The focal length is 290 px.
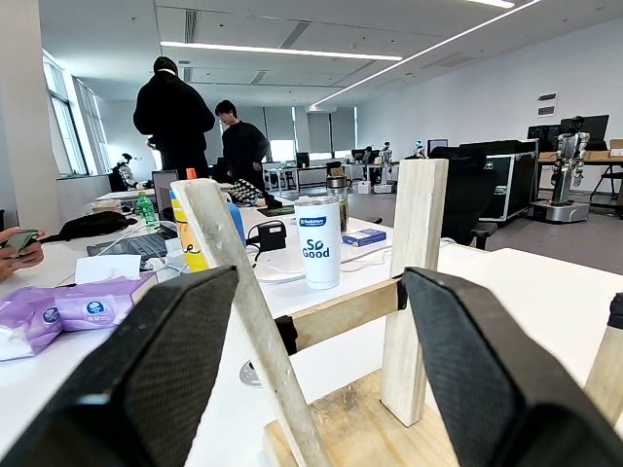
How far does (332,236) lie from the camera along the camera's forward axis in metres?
0.53

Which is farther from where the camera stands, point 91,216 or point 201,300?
point 91,216

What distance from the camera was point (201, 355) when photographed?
0.245ft

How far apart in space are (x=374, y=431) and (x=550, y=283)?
17.90 inches

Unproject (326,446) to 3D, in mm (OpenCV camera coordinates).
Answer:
(7, 151, 232)

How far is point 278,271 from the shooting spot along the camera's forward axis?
0.67 m

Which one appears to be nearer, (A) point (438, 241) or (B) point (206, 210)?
(B) point (206, 210)

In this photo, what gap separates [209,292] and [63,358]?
487 millimetres

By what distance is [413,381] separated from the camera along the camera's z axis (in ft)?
0.79

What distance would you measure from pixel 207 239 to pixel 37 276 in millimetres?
908

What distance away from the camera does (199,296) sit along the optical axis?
7.4 centimetres

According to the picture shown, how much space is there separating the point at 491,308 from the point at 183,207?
13.4cm

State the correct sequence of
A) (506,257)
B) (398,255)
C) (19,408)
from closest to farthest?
(398,255) → (19,408) → (506,257)

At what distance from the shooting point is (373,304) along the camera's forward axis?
0.736ft

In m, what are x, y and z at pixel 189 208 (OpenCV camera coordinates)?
(-0.061, -0.022, 0.141)

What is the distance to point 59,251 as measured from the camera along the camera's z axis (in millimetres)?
981

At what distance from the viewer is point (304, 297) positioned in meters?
0.54

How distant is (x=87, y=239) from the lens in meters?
1.12

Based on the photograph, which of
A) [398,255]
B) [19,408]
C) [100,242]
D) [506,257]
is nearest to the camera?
[398,255]

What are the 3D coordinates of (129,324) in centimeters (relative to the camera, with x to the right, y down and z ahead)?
(-3.8, 1.4, 6.0)

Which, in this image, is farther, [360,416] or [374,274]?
[374,274]

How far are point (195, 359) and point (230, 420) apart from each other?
26.5 cm

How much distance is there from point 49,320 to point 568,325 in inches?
29.67
